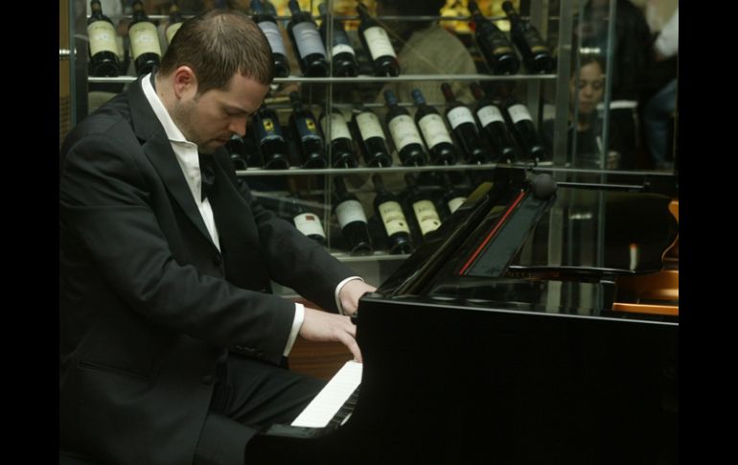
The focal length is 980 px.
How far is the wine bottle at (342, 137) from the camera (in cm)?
381.8
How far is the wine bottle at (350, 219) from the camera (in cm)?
388.1
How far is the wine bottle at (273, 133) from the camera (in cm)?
367.0
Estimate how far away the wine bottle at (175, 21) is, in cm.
354.7
